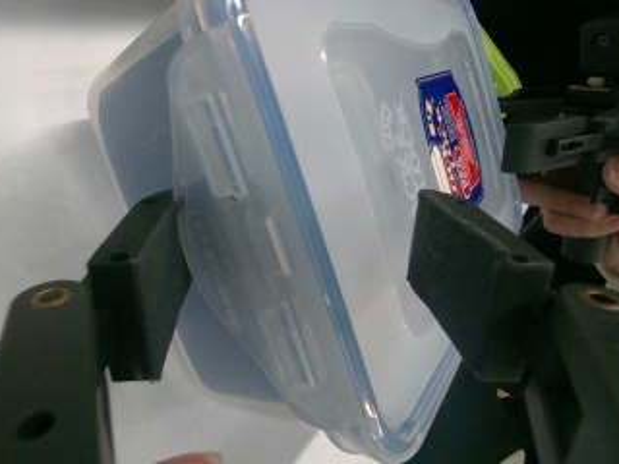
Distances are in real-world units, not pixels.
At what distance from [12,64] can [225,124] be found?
0.303 feet

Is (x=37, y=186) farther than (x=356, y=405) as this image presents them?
Yes

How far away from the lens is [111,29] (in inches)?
5.83

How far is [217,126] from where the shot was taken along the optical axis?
0.073 metres

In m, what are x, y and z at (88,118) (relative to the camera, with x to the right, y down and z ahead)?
(-0.072, -0.037, 0.131)

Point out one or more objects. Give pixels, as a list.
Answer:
- container (327,145)

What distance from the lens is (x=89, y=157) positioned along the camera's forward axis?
0.128 m

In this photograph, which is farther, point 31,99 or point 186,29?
point 31,99

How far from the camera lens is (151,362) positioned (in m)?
0.067

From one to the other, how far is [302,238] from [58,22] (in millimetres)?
123

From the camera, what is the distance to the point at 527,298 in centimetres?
7.1

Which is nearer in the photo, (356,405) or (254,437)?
(356,405)

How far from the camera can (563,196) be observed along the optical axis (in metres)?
0.254

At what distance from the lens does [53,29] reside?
13.1 centimetres

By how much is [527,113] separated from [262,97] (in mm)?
242

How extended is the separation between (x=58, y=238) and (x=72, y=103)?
0.046 metres

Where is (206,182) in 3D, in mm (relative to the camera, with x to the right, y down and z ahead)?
(-20, -9, 79)

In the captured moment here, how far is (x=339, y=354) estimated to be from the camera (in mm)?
82
